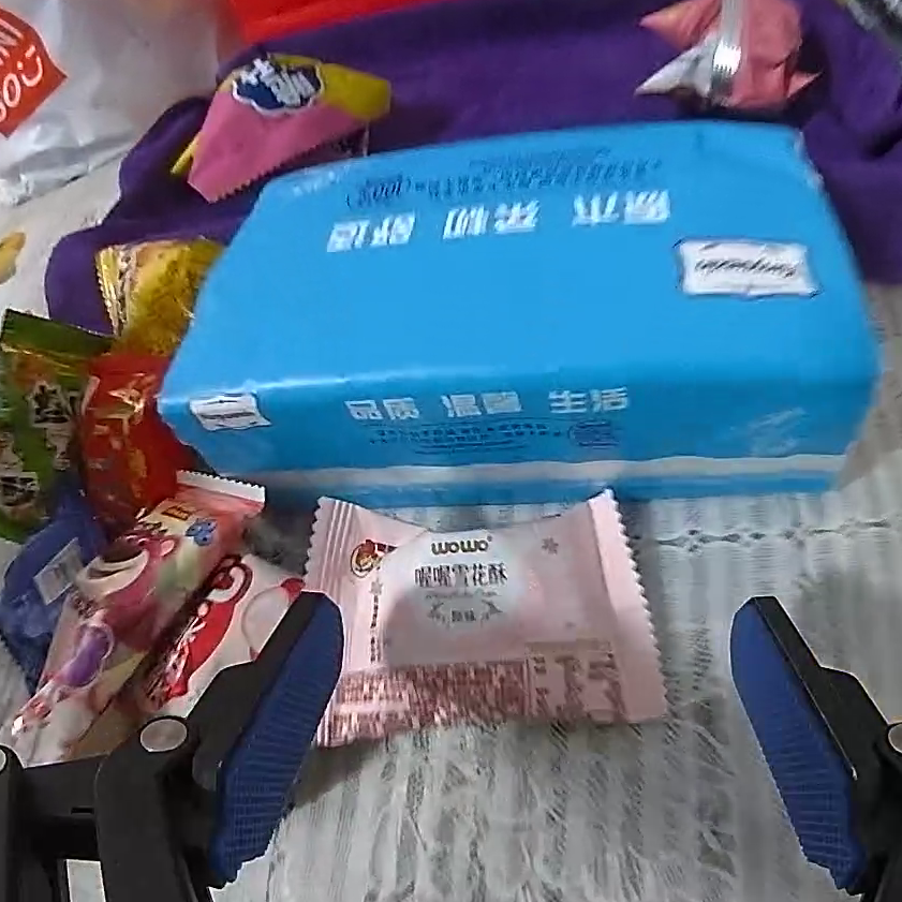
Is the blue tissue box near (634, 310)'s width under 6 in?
Yes.
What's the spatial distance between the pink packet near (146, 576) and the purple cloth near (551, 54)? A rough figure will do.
Approximately 31 cm.
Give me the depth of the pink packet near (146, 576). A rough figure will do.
Approximately 13 cm.
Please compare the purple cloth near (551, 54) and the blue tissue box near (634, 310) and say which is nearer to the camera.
The blue tissue box.
